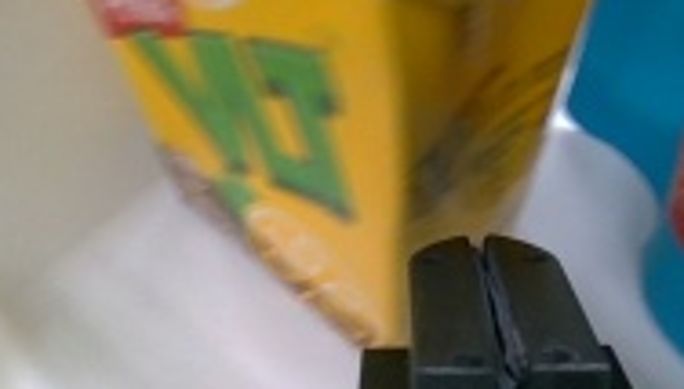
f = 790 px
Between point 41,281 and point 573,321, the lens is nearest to point 573,321.
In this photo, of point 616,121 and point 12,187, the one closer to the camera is point 12,187.
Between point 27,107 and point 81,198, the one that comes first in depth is point 27,107.
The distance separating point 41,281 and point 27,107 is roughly 4.2 centimetres.
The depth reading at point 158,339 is 16.5 centimetres.
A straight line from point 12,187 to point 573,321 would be 11.1 centimetres long.
